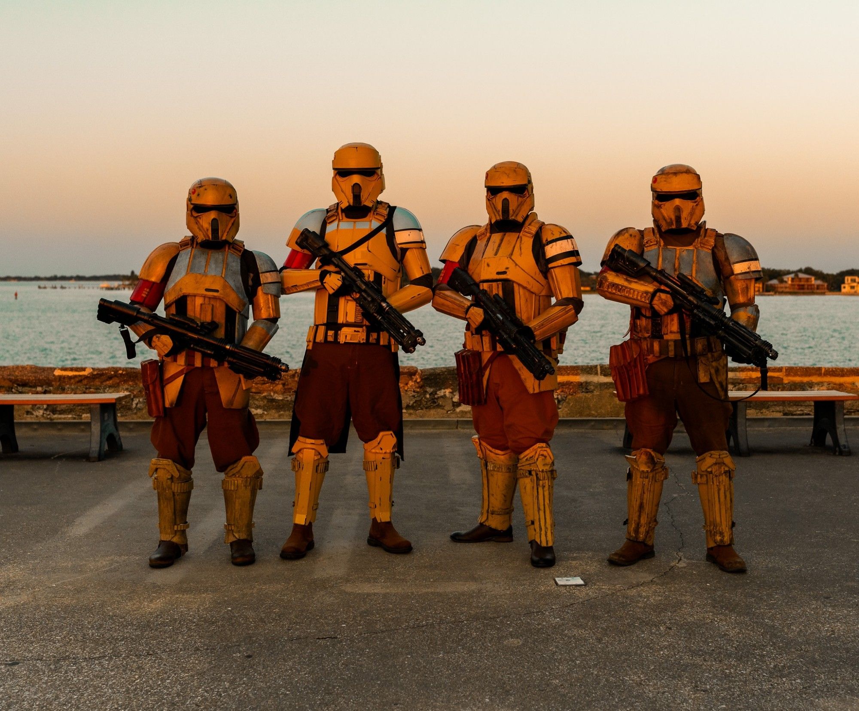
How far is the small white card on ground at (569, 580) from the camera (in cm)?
473.4
